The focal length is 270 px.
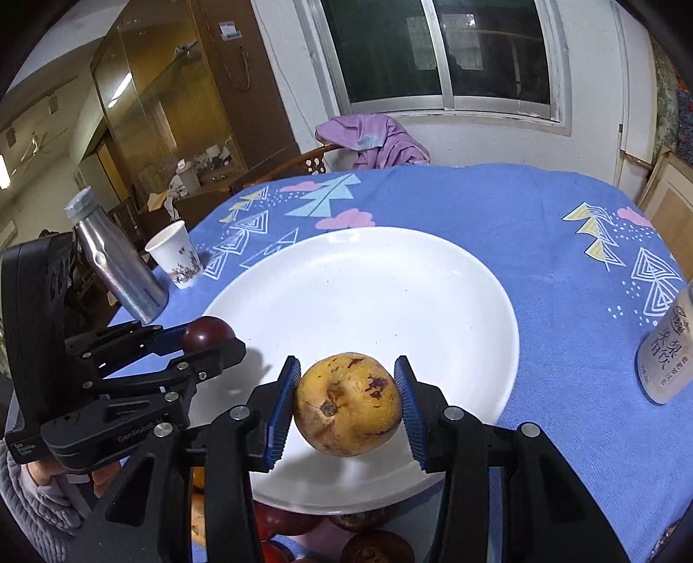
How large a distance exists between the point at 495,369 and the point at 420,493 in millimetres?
88

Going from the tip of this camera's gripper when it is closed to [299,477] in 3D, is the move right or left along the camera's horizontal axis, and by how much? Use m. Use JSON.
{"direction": "left", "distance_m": 0.028}

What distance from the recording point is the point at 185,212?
1125mm

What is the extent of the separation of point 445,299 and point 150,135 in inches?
70.12

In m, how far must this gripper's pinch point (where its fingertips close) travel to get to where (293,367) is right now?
0.033

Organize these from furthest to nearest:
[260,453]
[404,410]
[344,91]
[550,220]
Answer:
1. [344,91]
2. [550,220]
3. [404,410]
4. [260,453]

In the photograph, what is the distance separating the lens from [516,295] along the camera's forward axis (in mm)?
208

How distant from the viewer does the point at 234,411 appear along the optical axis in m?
0.074

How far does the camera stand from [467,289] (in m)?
0.204

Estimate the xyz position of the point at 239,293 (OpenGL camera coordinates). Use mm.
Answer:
(-112, 2, -259)

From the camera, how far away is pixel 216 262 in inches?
14.74

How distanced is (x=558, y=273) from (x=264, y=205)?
1.576ft

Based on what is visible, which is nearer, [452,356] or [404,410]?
[404,410]

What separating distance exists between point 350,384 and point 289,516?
0.321ft

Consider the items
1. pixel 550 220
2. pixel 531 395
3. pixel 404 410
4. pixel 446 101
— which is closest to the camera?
pixel 404 410

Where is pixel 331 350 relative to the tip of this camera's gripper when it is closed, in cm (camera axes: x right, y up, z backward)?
(-1.5, -0.8, -8.1)

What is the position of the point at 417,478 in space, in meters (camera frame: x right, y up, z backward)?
(0.031, -0.083, -0.097)

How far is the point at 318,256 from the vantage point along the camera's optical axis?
0.956ft

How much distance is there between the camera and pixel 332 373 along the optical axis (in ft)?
0.324

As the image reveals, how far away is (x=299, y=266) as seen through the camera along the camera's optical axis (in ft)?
0.944

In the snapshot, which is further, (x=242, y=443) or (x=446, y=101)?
(x=446, y=101)

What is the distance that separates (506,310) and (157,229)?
177.9cm

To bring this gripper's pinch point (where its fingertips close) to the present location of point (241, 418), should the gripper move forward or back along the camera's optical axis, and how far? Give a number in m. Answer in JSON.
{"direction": "back", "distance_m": 0.058}

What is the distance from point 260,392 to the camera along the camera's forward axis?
0.089 metres

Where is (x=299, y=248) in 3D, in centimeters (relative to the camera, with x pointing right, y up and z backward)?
(-5.4, 5.1, -28.8)

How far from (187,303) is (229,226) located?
0.631ft
